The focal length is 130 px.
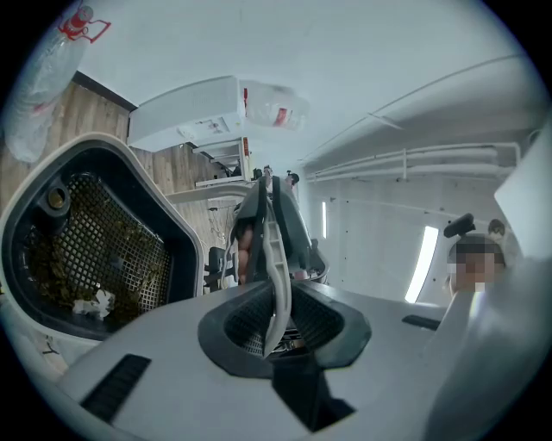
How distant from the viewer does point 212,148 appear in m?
1.550

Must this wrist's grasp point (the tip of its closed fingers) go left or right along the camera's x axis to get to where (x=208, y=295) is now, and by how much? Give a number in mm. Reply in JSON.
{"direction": "left", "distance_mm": 54}

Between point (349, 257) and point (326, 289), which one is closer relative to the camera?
point (326, 289)

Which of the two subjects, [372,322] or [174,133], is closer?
[372,322]

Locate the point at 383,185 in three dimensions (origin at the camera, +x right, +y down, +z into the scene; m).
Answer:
(2.299, -0.744, 2.292)

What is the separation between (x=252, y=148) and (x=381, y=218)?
304.2 centimetres

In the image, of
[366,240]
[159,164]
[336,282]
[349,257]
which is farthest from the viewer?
[336,282]

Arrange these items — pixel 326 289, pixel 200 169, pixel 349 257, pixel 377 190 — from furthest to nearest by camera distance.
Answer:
pixel 349 257
pixel 377 190
pixel 200 169
pixel 326 289

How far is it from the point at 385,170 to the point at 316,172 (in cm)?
219.2

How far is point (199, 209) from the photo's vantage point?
1705mm

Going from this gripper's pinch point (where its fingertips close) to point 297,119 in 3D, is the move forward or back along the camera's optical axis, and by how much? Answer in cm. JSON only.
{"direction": "forward", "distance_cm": 65.2}

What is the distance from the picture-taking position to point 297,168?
158.35 inches

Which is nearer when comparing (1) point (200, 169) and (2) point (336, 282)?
(1) point (200, 169)

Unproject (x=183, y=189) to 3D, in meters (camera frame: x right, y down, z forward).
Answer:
(-1.097, -0.358, 1.331)

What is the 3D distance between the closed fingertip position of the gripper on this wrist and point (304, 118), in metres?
1.030

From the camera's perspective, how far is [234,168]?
10.643ft

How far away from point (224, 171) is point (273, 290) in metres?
3.461

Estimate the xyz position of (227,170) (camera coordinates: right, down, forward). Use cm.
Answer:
(-124.6, -127.9, 308.8)

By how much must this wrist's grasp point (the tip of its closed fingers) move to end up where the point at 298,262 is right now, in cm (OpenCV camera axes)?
(1.8, -0.4, 3.7)

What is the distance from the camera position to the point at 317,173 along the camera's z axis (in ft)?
11.369

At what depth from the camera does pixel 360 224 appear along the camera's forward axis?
318.8cm

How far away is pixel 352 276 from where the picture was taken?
3.624 metres

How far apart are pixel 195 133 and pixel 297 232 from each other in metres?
1.036

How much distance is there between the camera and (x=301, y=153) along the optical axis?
8.301ft

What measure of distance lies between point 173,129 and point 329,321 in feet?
3.371

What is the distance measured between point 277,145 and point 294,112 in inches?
52.38

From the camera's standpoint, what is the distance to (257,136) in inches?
60.57
